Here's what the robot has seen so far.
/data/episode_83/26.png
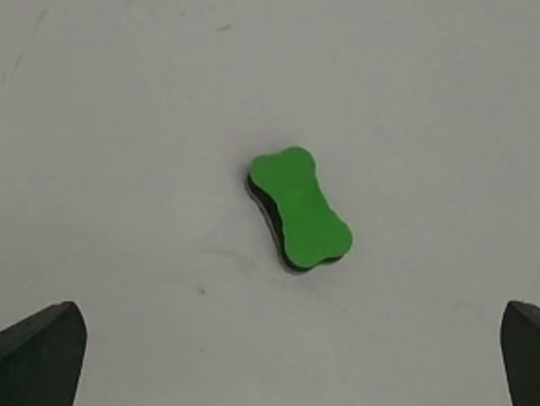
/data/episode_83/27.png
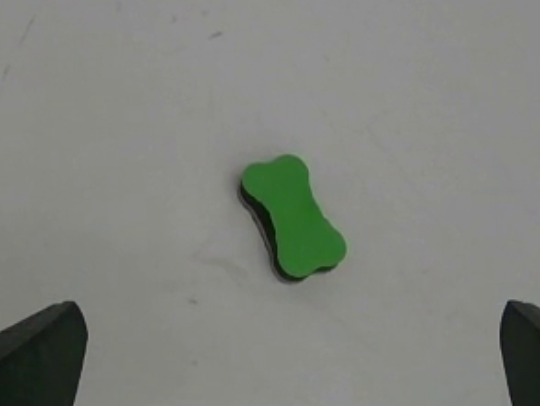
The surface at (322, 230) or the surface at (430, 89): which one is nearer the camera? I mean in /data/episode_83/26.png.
the surface at (322, 230)
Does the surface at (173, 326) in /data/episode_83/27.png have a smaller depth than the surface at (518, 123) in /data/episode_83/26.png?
yes
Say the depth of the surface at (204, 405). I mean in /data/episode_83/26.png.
approximately 36.6 cm
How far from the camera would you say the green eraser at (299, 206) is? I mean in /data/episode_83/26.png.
approximately 41.2 cm
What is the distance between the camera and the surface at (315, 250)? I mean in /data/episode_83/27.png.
approximately 40.3 cm
